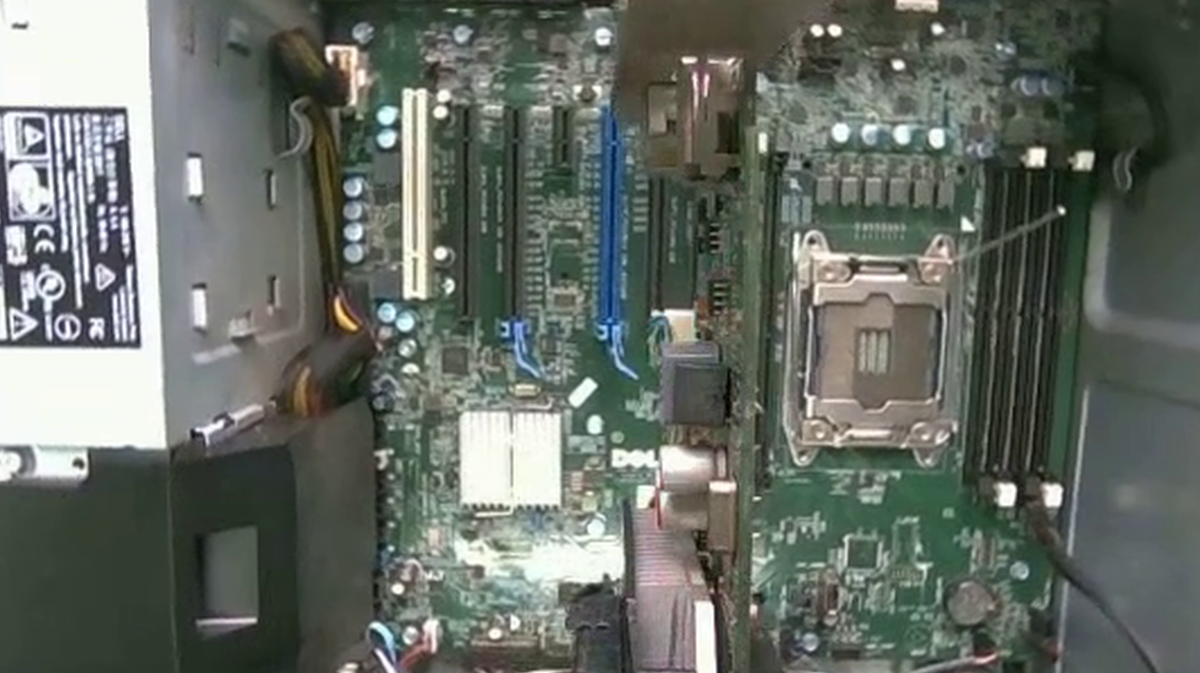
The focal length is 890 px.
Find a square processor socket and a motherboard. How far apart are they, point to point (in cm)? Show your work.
Square processor socket: at (868, 328), depth ~ 38.8 cm
Motherboard: at (893, 240), depth ~ 38.6 cm
Difference in the image plane ~ 4.0 cm
Depth difference = 38.8 - 38.6 = 0.2 cm
Total distance = sqrt(difference in the image plane**2 + depth difference**2) = sqrt(4.0**2 + 0.2**2) = 4.0 cm
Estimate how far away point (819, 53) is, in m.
0.38
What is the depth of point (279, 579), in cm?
27.6
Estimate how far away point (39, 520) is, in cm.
24.8
